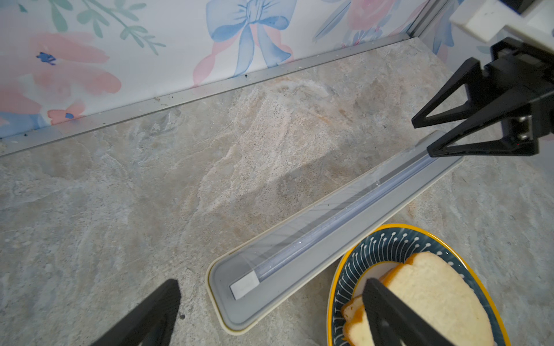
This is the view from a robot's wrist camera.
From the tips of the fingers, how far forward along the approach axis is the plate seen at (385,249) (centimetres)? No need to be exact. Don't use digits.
Eleven centimetres.
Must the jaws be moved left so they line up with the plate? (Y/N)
N.
